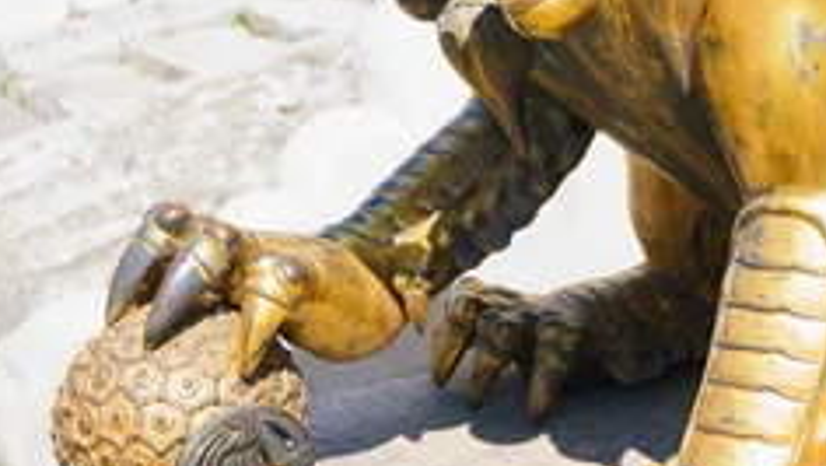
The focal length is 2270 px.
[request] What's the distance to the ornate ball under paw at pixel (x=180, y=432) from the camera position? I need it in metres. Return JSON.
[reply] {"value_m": 2.51}
